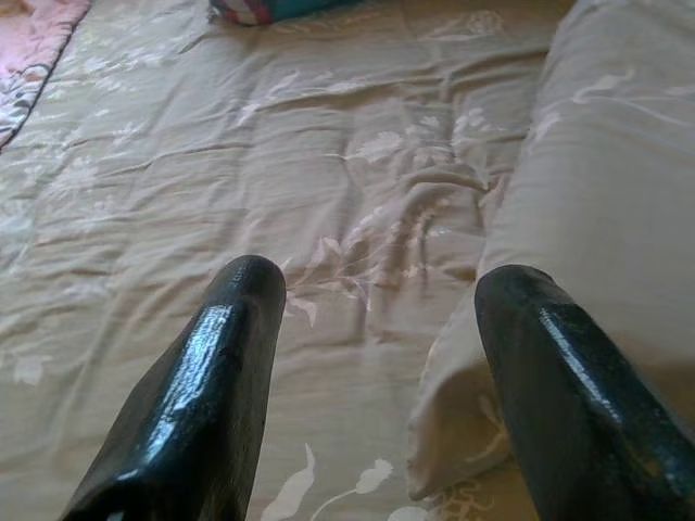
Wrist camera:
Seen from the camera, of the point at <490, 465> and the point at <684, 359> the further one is the point at <490, 465>.
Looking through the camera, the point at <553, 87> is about 47 cm away.
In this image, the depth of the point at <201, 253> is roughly 48 cm.
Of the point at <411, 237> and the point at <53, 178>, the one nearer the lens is the point at <411, 237>.
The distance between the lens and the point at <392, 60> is 68 cm.
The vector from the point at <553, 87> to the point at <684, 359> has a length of 34 cm.
